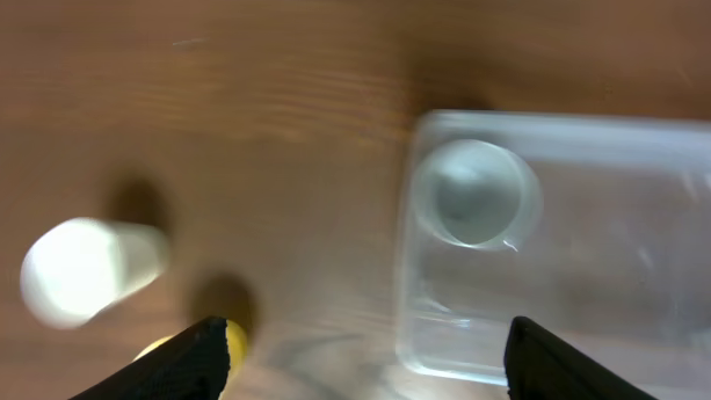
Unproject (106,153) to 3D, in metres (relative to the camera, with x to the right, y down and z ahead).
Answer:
(-0.261, -0.049, 0.396)

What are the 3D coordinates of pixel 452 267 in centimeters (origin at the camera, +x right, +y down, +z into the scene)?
(9.2, 6.4, 35.6)

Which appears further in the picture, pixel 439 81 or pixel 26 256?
pixel 26 256

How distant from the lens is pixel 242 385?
1.232 feet

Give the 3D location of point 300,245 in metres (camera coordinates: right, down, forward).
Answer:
(-0.054, 0.045, 0.372)

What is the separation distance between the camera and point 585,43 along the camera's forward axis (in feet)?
1.137

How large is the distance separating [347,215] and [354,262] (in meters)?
0.047

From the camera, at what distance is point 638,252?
33.7 centimetres

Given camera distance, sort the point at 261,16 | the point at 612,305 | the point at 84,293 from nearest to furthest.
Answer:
the point at 84,293, the point at 612,305, the point at 261,16

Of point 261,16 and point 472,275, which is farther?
point 261,16

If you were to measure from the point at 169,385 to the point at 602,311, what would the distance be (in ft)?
1.255

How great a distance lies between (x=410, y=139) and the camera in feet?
1.190

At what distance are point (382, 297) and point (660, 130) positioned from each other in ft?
0.983

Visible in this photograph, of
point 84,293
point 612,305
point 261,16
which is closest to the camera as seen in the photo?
point 84,293

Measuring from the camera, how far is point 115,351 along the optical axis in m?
0.391

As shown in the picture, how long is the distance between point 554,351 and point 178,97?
40.9 cm

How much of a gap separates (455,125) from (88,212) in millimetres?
380

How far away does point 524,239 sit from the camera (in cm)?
34.8

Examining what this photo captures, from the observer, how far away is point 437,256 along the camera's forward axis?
0.358 meters

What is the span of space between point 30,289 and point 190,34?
1.050ft

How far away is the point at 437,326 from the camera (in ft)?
1.171

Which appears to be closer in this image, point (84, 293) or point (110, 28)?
point (84, 293)

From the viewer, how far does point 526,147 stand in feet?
1.147
